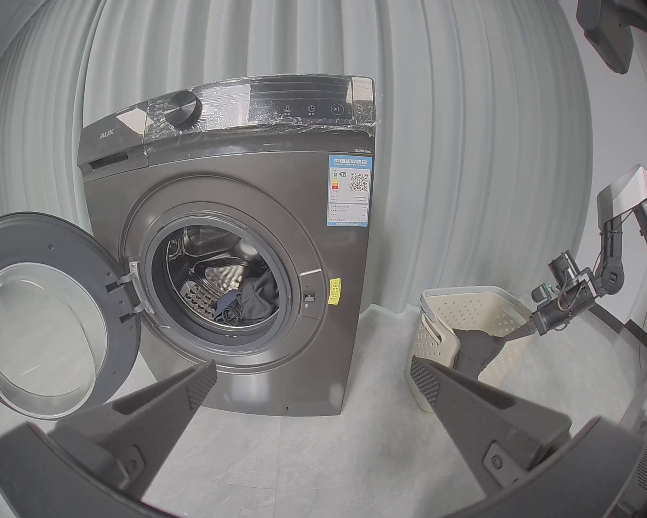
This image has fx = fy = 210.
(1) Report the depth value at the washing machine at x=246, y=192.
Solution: Measured from the camera, the washing machine at x=246, y=192 is 0.305m away.
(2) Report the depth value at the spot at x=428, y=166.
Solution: Measured from the camera, the spot at x=428, y=166 is 0.798m away.
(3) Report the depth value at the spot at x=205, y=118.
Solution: Measured from the camera, the spot at x=205, y=118 is 0.244m away.
